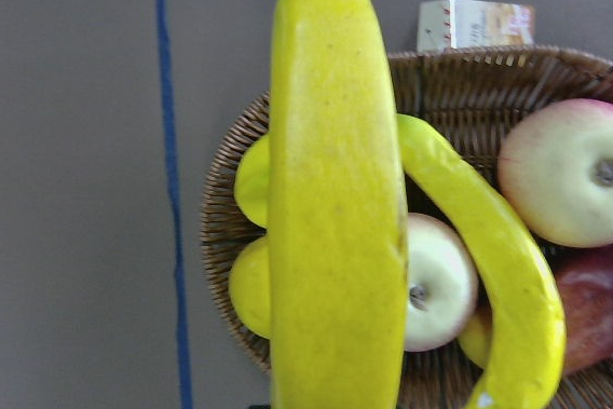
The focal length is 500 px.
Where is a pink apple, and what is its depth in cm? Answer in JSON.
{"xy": [560, 164], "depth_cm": 26.0}
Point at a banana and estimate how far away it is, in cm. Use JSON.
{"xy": [337, 199], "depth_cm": 10.6}
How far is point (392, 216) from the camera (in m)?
0.11
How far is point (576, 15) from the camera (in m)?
0.33
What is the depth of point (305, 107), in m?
0.11
